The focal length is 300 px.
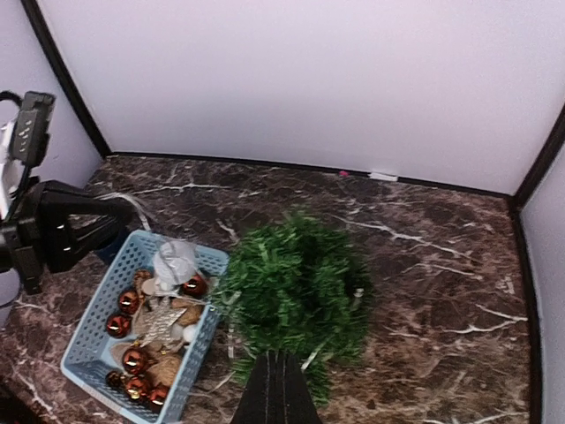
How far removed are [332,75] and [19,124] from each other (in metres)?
0.514

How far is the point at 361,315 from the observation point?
26.8cm

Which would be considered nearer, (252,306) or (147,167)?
(252,306)

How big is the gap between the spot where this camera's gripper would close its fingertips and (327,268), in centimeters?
14.3

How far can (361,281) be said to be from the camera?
267 millimetres

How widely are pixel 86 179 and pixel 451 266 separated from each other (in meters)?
1.001

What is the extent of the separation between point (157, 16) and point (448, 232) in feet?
2.422

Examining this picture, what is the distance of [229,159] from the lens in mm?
752

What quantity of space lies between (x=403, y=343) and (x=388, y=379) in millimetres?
65

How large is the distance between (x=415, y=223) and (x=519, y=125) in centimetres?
31.4

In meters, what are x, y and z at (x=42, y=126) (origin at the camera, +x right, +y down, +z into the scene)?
(-0.166, -0.061, 0.167)

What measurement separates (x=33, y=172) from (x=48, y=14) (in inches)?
16.67

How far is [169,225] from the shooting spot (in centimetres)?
63.0

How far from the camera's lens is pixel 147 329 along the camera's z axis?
0.474 meters

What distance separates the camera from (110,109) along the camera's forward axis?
0.732 metres

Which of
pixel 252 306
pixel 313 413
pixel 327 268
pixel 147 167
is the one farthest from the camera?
pixel 147 167

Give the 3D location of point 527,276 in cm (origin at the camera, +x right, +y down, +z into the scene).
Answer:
(51.8, 13.1, 45.9)

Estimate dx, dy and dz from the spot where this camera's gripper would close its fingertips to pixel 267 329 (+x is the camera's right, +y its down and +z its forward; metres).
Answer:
(-0.006, 0.048, 0.151)

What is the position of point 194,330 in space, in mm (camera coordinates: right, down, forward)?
(-122, 180, 429)

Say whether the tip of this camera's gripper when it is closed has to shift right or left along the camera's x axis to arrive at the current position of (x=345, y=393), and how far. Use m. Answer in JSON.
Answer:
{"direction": "right", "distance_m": 0.106}

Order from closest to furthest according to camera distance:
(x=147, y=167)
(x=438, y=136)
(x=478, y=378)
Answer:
(x=478, y=378) < (x=438, y=136) < (x=147, y=167)

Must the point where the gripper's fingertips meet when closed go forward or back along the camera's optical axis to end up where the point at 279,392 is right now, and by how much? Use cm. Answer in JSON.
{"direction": "back", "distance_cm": 2.4}

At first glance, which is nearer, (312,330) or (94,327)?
(312,330)

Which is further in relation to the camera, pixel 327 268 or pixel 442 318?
pixel 442 318

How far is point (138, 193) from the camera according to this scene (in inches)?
27.78

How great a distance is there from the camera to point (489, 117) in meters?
0.481

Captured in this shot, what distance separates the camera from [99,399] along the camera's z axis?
0.332 meters
